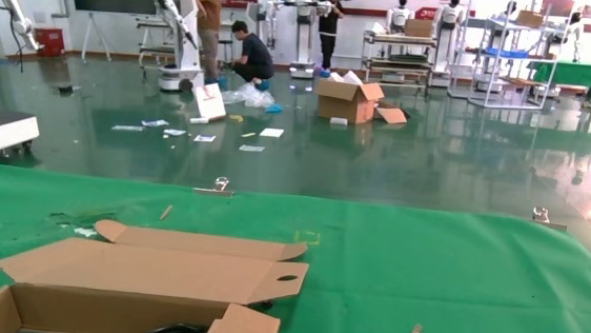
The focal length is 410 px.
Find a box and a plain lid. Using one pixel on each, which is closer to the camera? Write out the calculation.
Box: pixel (346, 100), depth ≈ 410.2 cm
Plain lid: pixel (131, 236), depth ≈ 58.6 cm
Comparison: 58.6 < 410.2
Closer: plain lid
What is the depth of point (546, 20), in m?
4.59
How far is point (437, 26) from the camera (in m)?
5.10
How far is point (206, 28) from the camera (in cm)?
476.7
